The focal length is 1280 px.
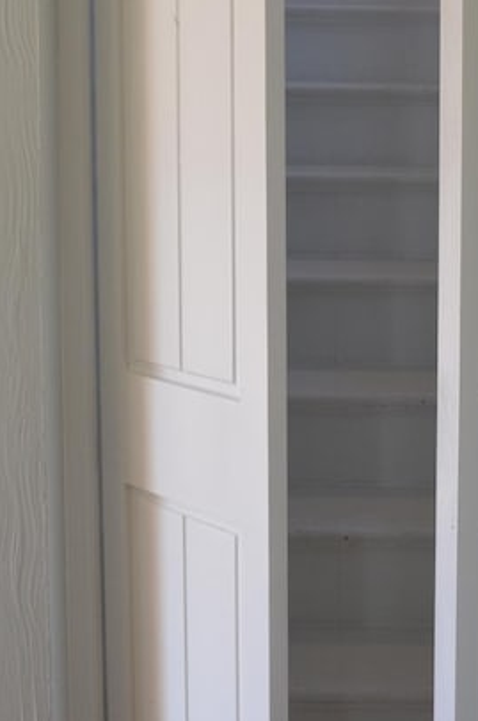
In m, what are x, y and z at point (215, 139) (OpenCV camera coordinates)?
(-0.04, -0.34, 1.94)

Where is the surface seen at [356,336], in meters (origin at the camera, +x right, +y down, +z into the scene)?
(0.25, -0.05, 2.72)

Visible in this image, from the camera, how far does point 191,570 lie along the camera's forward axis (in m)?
2.17

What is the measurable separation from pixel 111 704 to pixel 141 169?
0.95 metres

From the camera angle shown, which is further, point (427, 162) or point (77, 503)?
point (427, 162)

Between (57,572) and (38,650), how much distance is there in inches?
5.0

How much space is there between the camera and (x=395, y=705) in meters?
2.59

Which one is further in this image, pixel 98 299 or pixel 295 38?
pixel 295 38

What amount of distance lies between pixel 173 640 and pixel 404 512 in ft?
1.86

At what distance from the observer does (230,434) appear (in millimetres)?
2033

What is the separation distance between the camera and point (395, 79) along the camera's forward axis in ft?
8.98

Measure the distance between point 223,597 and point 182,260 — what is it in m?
0.54

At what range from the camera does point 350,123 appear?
2.72m

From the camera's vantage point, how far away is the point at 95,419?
7.38 ft

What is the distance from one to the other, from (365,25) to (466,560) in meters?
1.26

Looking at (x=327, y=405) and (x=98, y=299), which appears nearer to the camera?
(x=98, y=299)

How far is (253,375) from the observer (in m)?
1.97

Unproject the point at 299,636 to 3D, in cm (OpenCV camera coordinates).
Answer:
(13, 55, 270)

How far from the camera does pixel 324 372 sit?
2.70 metres

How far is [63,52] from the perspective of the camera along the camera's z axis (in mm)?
2108

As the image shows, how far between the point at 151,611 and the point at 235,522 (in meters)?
0.30
